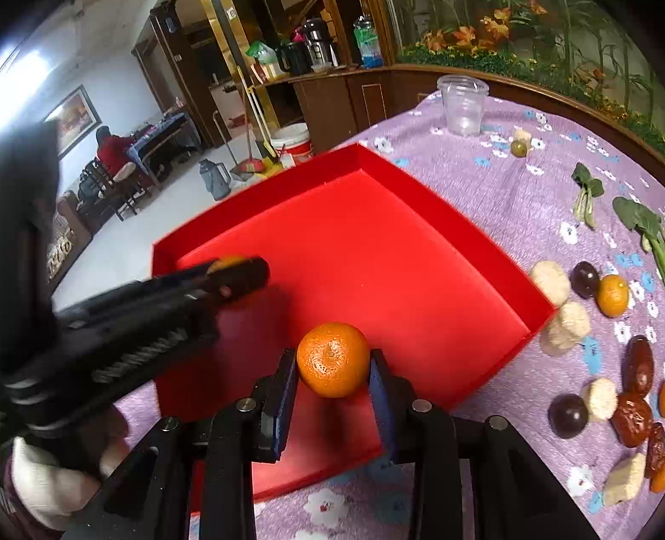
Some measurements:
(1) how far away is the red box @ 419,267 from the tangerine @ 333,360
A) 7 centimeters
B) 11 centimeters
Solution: B
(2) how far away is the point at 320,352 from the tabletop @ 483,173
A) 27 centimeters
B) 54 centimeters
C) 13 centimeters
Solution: A
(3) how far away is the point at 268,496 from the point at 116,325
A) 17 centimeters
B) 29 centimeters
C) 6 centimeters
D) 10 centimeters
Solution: D
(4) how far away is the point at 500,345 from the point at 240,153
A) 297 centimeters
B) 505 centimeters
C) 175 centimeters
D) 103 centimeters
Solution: A
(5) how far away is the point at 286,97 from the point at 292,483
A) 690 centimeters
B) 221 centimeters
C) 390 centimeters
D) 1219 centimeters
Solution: B
